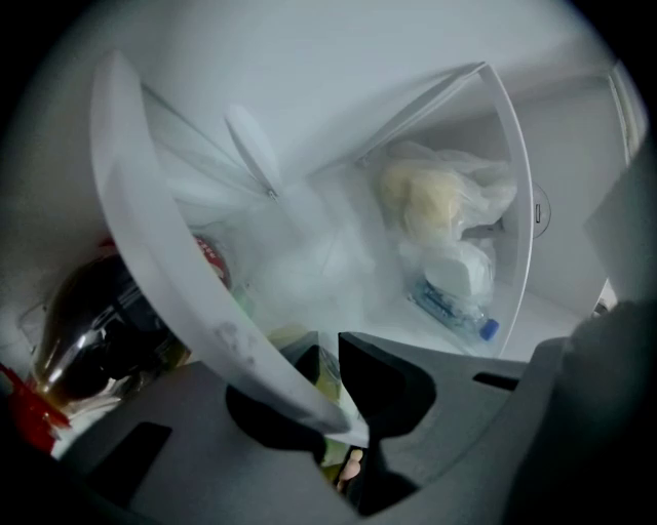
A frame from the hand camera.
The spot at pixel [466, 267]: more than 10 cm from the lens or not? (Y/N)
Y
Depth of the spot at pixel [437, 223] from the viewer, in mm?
about 199 mm
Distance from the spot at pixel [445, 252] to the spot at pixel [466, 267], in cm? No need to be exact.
about 4 cm
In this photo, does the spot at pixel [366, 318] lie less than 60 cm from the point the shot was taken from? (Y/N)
Y
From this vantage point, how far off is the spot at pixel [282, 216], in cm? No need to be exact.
about 29 cm
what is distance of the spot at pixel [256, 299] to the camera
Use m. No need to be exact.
about 0.32 m
